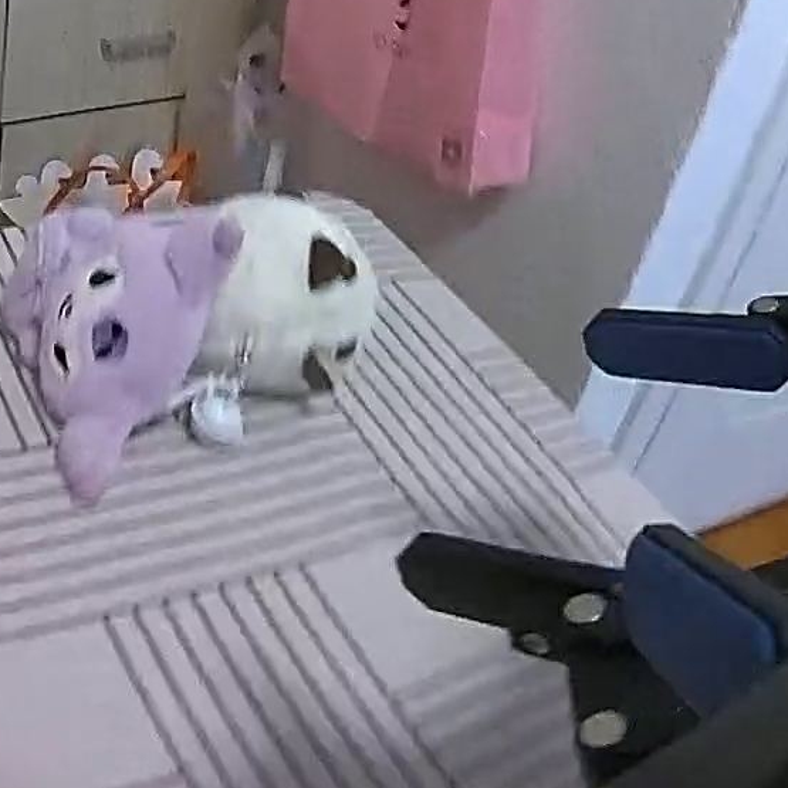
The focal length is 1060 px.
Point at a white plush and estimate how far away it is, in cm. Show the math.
Position in the image: (294, 293)
Edges: (283, 396), (293, 194)
Apparent size = √((293 − 283)² + (396 − 194)²) = 202 px
Physical size ≈ 7.5 cm
Distance = focal length × physical size / apparent size = 1060 × 7.5 / 202 = 39.4 cm
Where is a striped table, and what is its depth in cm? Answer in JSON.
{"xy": [247, 632], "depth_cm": 32.3}
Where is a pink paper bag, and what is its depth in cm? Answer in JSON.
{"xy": [408, 23], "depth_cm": 99.9}
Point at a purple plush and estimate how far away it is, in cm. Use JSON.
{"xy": [105, 335], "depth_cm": 36.2}
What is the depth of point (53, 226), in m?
0.398
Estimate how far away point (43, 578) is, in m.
0.323
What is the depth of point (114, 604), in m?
0.322
